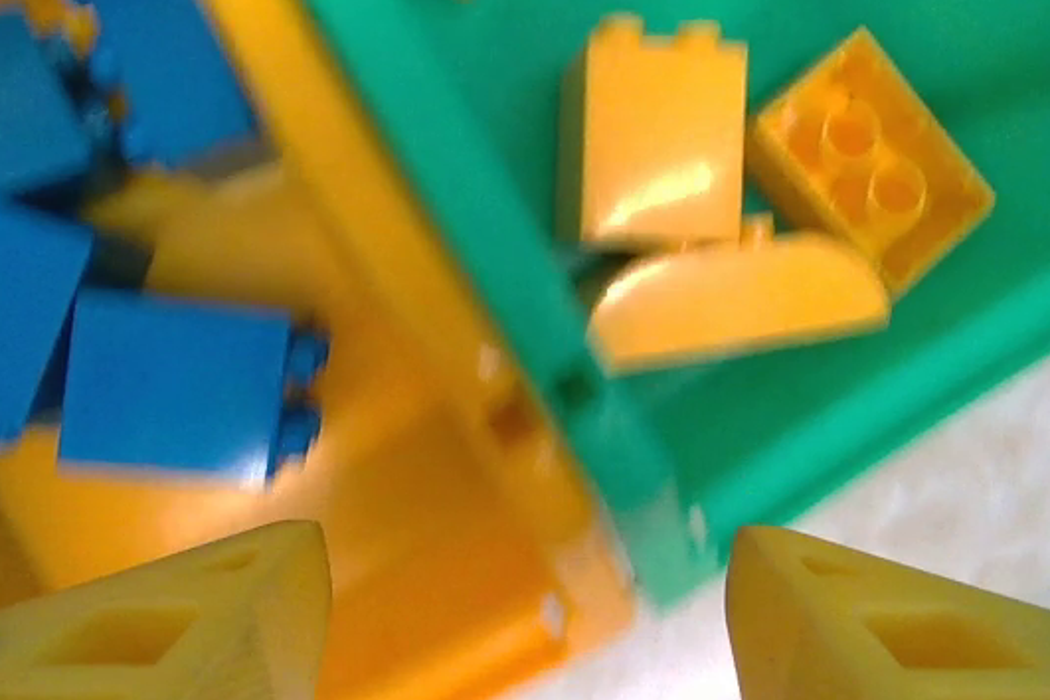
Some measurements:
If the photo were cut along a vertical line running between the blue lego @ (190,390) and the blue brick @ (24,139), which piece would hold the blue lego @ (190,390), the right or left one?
right

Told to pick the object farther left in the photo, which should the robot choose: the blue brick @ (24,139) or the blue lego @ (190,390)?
the blue brick

